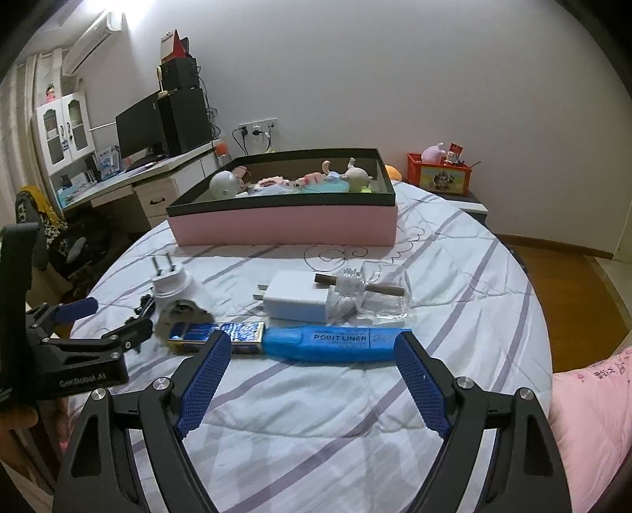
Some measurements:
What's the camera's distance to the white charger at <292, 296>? I'd estimate 7.0in.
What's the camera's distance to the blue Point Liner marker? I'd estimate 6.0in.
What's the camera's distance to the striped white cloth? I'd estimate 4.4in.
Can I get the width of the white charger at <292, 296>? Looks like 1.6in.
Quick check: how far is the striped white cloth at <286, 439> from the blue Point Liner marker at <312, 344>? Just about 2.5in.
